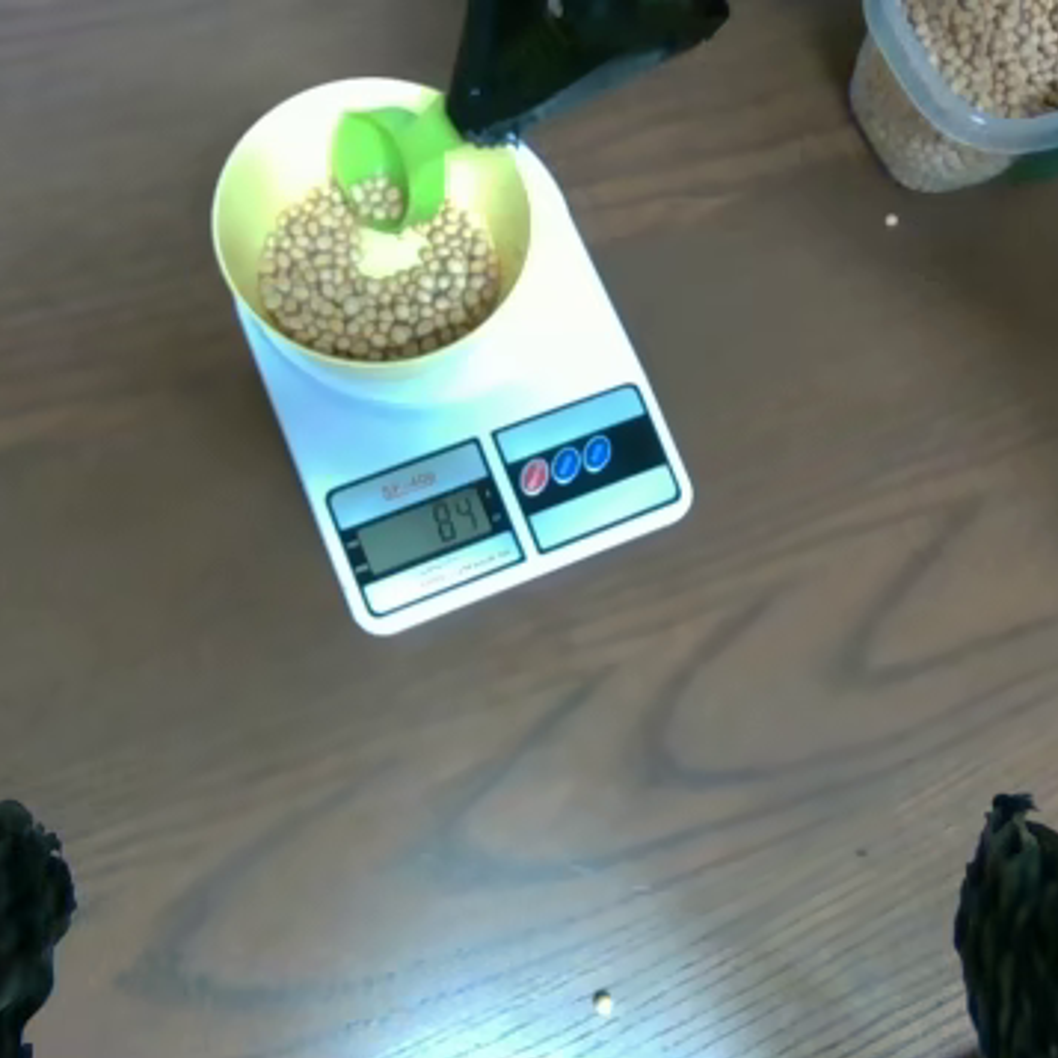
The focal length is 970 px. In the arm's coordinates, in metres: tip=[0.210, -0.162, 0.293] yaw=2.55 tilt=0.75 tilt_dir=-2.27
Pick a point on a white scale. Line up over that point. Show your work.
White scale: pixel (478, 478)
Spot straight below the gripper: (436, 835)
Error right in the image: about 0.011 m
Error up in the image: about 0.141 m
Image right, in the arm's axes = (cos(yaw), sin(yaw)) = (cos(2.55), sin(2.55)) = (-0.830, 0.558)
Image up, in the arm's axes = (-sin(yaw), cos(yaw)) = (-0.558, -0.830)
Move = error right * image right + error up * image up = 0.011 * (-0.830, 0.558) + 0.141 * (-0.558, -0.830) = (-0.088, -0.111) m
Goal = tip + move = (0.210, -0.162) + (-0.088, -0.111) = (0.122, -0.273) m
Length of the move = sqrt((-0.088)^2 + (-0.111)^2) = 0.142 m
Lined up to begin with (within 0.02 m)? 0.142 >= 0.02, so no
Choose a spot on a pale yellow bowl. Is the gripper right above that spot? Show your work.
Pale yellow bowl: pixel (274, 167)
Spot straight below the gripper: (436, 835)
Error right in the image: about -0.073 m
Error up in the image: about 0.244 m
Image right, in the arm's axes = (cos(yaw), sin(yaw)) = (cos(2.55), sin(2.55)) = (-0.830, 0.558)
Image up, in the arm's axes = (-sin(yaw), cos(yaw)) = (-0.558, -0.830)
Move = error right * image right + error up * image up = -0.073 * (-0.830, 0.558) + 0.244 * (-0.558, -0.830) = (-0.076, -0.243) m
Goal = tip + move = (0.210, -0.162) + (-0.076, -0.243) = (0.134, -0.405) m
Length of the move = sqrt((-0.076)^2 + (-0.243)^2) = 0.255 m
Lined up (within 0.02 m)? 0.255 >= 0.02, so no
